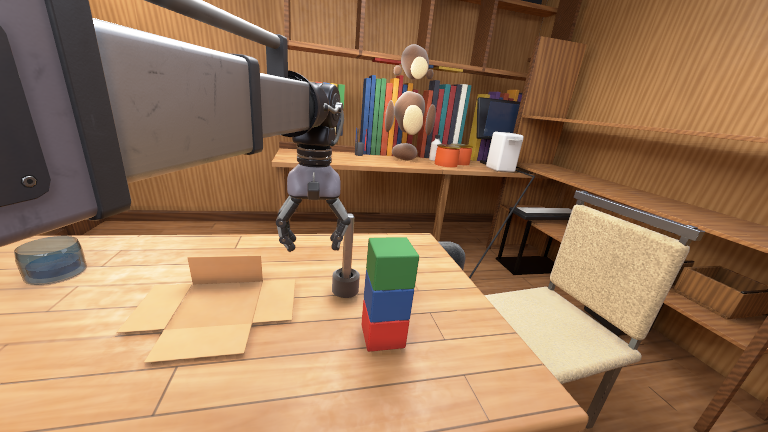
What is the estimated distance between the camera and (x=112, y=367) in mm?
573

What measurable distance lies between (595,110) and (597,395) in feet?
7.15

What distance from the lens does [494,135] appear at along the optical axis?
8.058 ft

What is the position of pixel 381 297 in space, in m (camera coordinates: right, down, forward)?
(-0.005, 0.167, 0.618)

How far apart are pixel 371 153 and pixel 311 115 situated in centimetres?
225.8

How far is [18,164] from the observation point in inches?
4.12

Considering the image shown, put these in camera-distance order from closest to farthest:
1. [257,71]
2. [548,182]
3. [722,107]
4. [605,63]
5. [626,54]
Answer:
[257,71] → [722,107] → [626,54] → [605,63] → [548,182]

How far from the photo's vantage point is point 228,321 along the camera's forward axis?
70.5cm

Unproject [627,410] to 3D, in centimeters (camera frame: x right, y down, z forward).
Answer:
(116.0, 92.7, 143.3)

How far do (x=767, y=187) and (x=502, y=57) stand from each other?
2267mm

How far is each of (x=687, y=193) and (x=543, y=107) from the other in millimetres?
1166

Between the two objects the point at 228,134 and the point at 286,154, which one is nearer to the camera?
the point at 228,134

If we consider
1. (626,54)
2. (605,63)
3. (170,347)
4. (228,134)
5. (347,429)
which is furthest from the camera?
(605,63)

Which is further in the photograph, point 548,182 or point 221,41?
point 548,182

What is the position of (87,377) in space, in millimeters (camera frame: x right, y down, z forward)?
(-542, 295, 549)

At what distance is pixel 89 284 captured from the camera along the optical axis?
791 millimetres

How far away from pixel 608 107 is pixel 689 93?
1.731ft

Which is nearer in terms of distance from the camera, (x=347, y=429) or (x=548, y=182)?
(x=347, y=429)

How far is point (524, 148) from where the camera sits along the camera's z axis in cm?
265.3

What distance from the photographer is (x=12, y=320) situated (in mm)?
656

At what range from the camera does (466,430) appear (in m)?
0.52

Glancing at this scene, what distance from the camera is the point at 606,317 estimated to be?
49.39 inches

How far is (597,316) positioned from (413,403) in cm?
207.2
